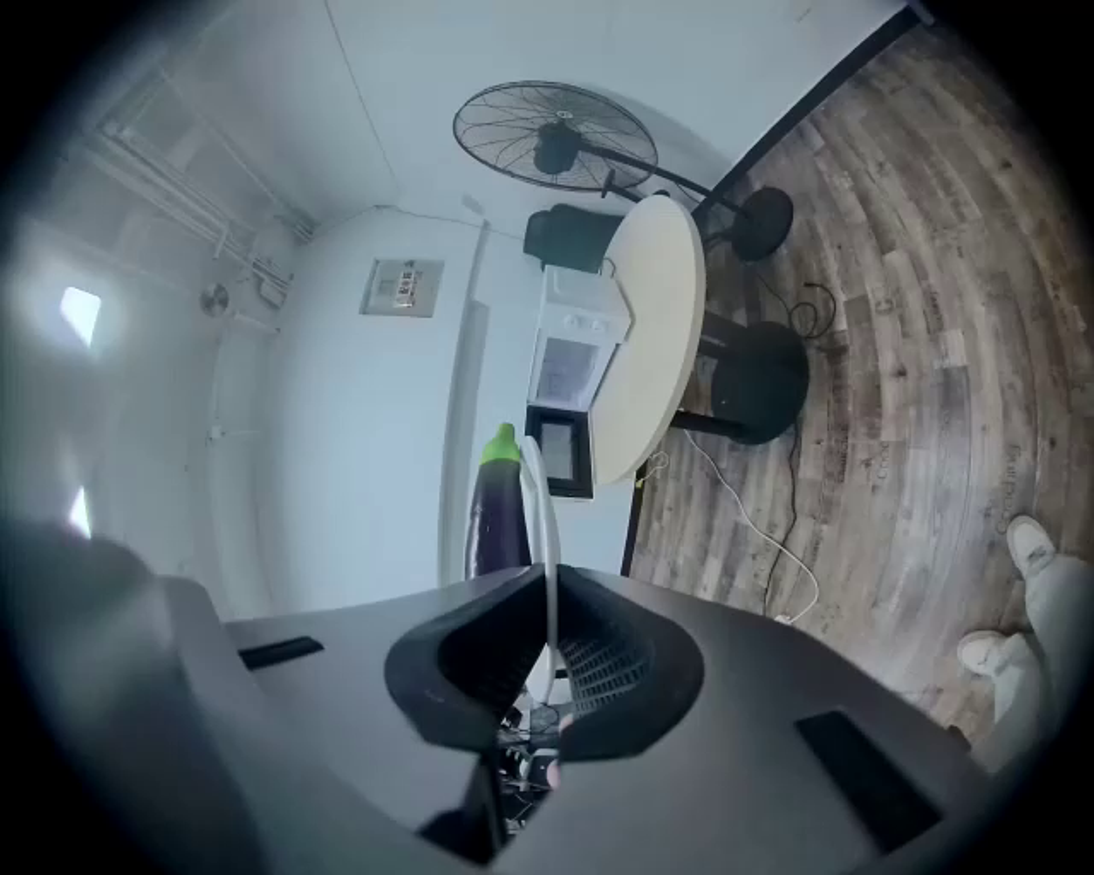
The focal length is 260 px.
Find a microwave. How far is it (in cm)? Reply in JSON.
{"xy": [583, 308], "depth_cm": 62.7}
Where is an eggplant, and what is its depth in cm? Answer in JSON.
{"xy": [496, 523], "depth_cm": 13.9}
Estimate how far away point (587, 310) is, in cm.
62.7
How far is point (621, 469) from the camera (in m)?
0.67
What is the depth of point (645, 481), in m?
1.93
